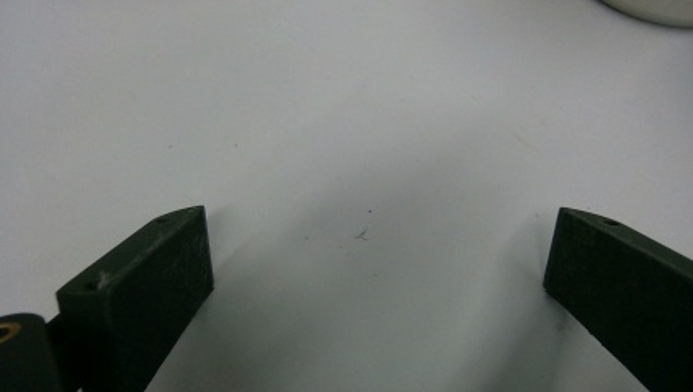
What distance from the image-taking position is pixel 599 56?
0.455 feet

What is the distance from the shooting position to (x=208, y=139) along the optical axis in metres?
0.120

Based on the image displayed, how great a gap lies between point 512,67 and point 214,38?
0.118 meters

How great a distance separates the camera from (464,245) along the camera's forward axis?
0.103 m

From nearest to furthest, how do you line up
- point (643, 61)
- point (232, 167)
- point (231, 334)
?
point (231, 334), point (232, 167), point (643, 61)

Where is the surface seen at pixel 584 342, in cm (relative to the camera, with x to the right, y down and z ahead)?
(6.1, 3.8, 9.1)

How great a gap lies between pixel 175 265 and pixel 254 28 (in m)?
0.111

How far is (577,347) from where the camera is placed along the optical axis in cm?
9.1

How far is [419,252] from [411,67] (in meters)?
0.073

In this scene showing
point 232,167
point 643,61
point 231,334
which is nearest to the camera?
point 231,334

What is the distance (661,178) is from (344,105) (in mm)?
107

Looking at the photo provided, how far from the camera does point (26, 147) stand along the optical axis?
0.387 ft

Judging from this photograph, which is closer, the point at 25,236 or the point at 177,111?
the point at 25,236

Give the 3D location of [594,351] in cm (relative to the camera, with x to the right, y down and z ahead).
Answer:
(6.3, 4.0, 9.0)

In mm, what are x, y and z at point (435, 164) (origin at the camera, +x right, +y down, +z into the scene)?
(29, -10, 116)

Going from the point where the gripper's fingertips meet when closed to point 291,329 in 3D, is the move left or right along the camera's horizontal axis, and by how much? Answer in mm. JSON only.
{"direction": "left", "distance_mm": 24}

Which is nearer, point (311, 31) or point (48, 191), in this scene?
point (48, 191)

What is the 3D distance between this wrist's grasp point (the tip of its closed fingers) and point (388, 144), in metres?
0.026

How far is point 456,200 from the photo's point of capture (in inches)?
4.32

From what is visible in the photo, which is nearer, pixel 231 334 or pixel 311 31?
pixel 231 334

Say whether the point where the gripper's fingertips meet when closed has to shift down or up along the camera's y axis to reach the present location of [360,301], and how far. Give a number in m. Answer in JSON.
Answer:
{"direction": "down", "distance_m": 0.021}

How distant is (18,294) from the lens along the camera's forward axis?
0.096 meters

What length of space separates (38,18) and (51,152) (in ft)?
0.242

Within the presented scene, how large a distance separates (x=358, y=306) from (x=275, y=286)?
0.077 ft

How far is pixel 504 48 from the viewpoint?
0.460ft

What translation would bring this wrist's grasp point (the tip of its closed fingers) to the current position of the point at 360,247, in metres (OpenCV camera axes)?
(-0.006, 0.007, -0.011)

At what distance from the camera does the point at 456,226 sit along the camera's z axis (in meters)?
0.106
